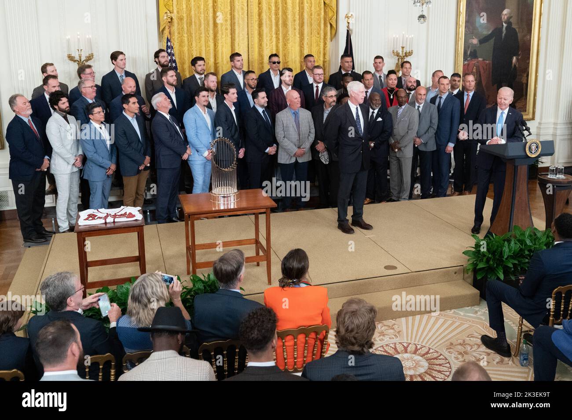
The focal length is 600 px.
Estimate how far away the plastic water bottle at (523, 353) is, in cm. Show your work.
Endpoints: (524, 340), (524, 367)
Real size: about 21.5 cm
Apparent size = 367 - 340 = 27 px
Distance from the camera = focal length * real size / apparent size = 600 * 21.5 / 27 = 477.8 cm
